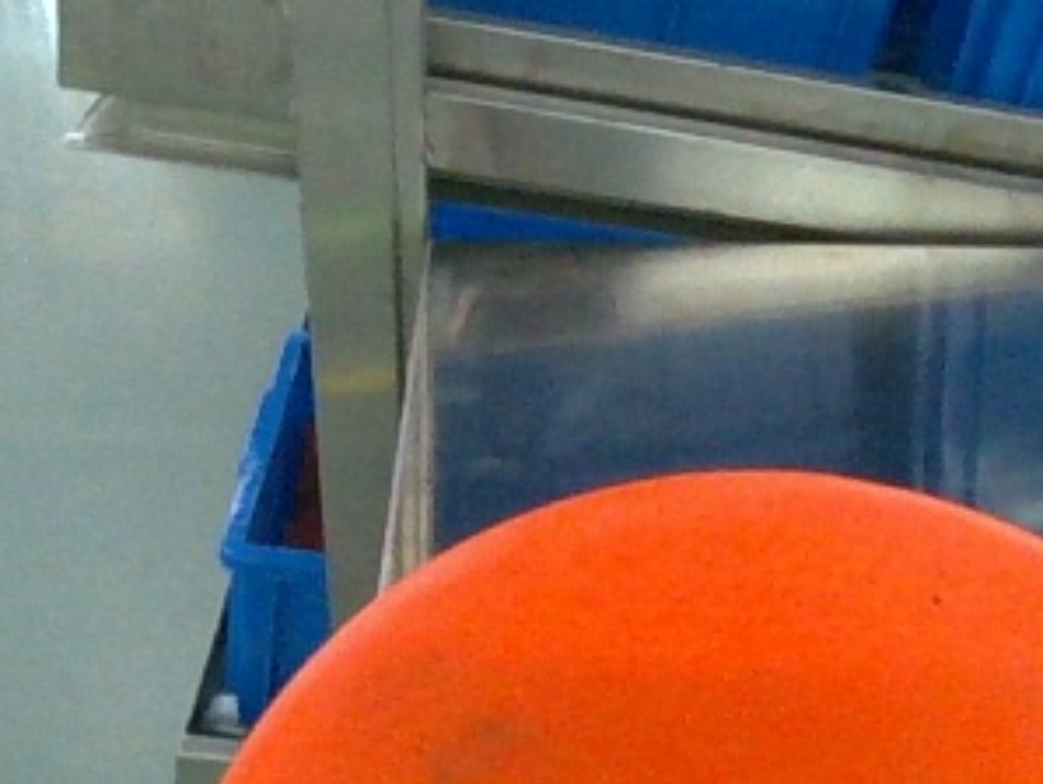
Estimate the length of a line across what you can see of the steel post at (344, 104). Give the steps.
Real size ≈ 6.3 cm
Edge pixels: (293, 107), (422, 100)
Size in pixels = √((422 - 293)² + (107 - 100)²) = 129 px
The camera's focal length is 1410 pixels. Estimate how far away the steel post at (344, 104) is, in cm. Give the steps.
Depth = focal length × real size / size in pixels = 1410 × 6.3 / 129 = 68.9 cm
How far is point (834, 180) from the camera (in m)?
0.747
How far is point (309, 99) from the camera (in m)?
0.693
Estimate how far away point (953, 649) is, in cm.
7.1
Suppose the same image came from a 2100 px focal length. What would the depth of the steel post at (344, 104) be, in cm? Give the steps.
Depth = focal length × real size / size in pixels = 2100 × 6.3 / 129 = 102.6 cm
